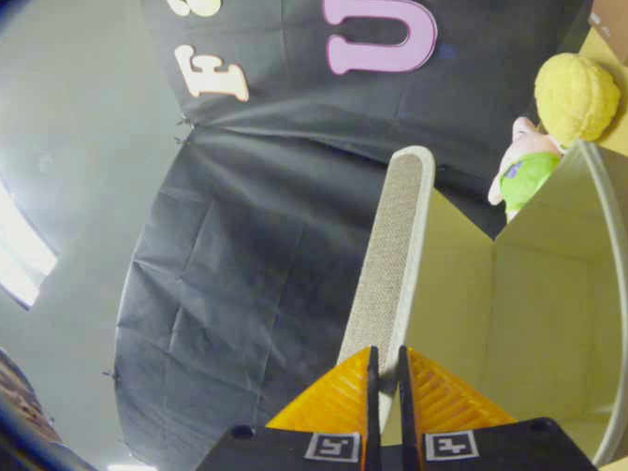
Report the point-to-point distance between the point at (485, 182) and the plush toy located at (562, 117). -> Roughly 26.0 inches.
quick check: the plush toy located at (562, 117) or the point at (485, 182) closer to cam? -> The plush toy located at (562, 117).
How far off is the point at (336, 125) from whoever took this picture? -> Roughly 39.9 inches.
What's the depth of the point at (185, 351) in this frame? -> Roughly 37.4 inches.
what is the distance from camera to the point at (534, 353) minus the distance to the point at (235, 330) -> Roughly -27.5 inches.
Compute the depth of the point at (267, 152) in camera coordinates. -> Roughly 43.7 inches.
